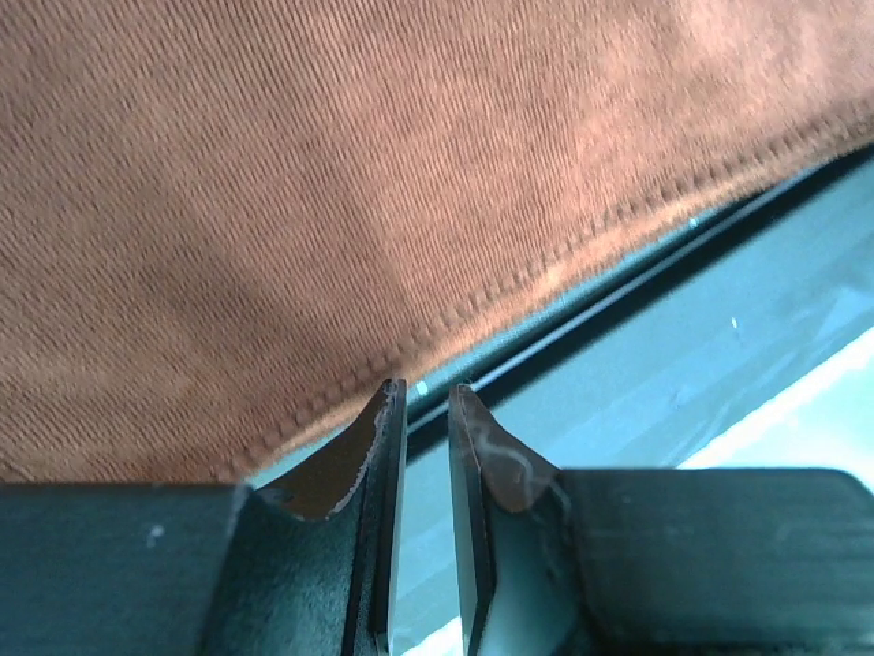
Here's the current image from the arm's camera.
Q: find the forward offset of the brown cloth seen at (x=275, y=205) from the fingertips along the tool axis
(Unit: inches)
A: 0.5 inches.
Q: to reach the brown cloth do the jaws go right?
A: No.
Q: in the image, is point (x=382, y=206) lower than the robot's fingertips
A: No.
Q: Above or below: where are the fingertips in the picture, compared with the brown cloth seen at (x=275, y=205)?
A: Below.
